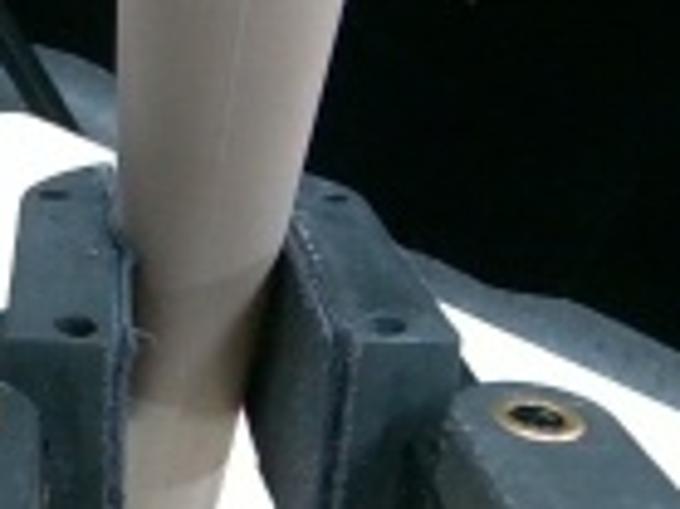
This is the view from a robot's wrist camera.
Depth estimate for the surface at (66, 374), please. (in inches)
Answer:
3.1 in
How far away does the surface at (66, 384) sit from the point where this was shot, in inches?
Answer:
3.1 in
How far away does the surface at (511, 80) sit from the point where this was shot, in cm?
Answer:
127.0 cm
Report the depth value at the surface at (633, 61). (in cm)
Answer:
121.7 cm
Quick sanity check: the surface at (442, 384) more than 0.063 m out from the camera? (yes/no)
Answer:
yes
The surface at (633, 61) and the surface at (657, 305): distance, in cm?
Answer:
31.5 cm
